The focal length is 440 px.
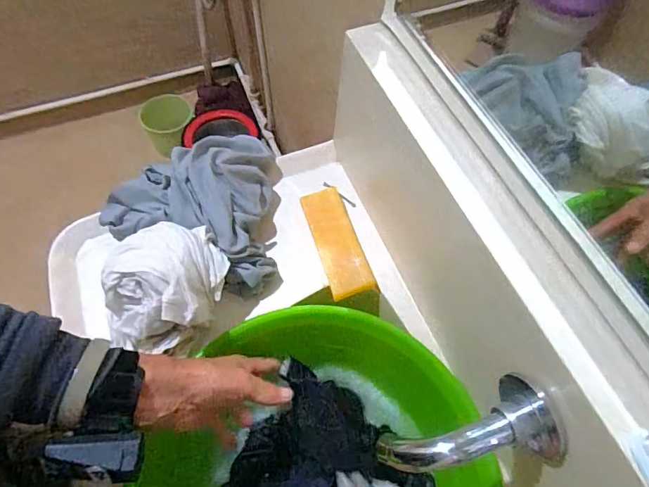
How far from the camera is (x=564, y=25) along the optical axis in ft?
5.295

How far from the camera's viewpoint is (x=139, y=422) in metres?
0.377

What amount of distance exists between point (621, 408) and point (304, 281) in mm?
353

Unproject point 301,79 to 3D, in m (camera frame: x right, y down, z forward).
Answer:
(-0.085, -0.625, 1.668)

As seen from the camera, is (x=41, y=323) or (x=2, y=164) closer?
(x=41, y=323)

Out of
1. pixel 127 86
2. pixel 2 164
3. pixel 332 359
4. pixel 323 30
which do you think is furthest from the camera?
pixel 127 86

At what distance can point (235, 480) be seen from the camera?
0.544 metres

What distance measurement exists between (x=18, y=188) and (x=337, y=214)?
1495 millimetres

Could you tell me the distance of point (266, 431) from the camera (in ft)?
1.844

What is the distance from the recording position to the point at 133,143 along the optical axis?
5.452ft

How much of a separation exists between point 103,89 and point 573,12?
176.5 cm

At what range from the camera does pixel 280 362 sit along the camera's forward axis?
0.555 metres

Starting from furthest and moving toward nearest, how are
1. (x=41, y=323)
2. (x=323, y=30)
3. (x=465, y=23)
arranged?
(x=465, y=23) > (x=323, y=30) > (x=41, y=323)

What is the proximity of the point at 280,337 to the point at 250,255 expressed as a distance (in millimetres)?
111

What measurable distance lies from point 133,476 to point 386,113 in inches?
19.23

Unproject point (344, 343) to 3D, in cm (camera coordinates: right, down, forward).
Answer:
(2.6, 12.6, 55.3)

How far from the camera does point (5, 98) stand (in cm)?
148.8

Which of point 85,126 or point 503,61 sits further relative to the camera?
point 85,126

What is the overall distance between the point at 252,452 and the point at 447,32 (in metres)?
2.027

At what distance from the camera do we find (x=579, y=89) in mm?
626

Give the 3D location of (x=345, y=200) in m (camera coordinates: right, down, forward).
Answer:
(0.030, -0.061, 0.610)

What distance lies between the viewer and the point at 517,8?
5.658 feet

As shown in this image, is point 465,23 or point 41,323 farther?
point 465,23
